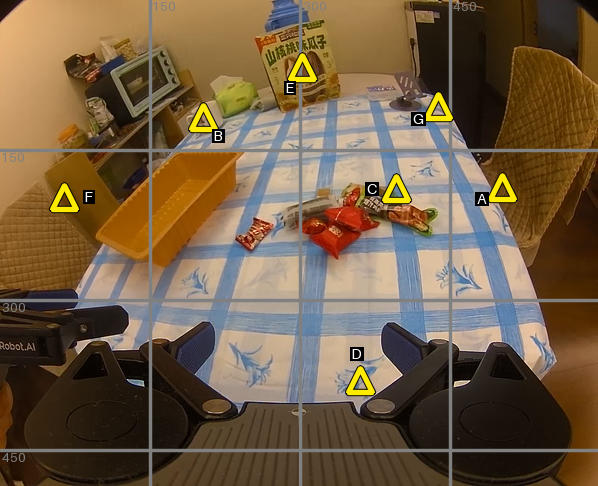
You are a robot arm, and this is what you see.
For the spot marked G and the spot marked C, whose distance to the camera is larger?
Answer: the spot marked G
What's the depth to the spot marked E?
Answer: approx. 24.6 inches
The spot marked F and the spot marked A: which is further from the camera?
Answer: the spot marked F
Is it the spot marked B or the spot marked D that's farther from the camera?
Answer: the spot marked B
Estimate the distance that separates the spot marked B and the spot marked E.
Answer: approx. 12.7 inches
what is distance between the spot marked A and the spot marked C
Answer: approx. 27.7 inches
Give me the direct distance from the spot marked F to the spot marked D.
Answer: approx. 55.6 inches
